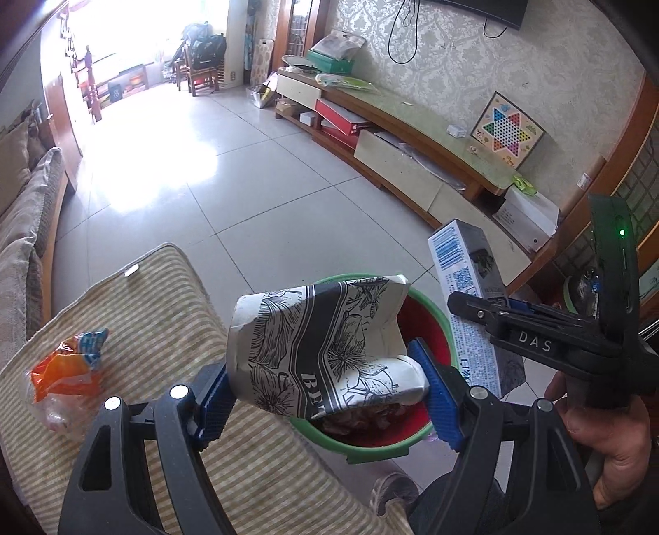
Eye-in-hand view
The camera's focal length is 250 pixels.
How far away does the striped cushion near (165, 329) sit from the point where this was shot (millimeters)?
245 mm
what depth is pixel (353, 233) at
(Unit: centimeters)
101.2 cm
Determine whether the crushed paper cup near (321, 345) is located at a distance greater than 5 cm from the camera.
Yes
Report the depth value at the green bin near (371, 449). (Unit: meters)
0.229 m
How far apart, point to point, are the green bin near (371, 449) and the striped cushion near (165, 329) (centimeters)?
26.9 cm
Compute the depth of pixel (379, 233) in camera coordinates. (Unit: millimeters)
1034 mm
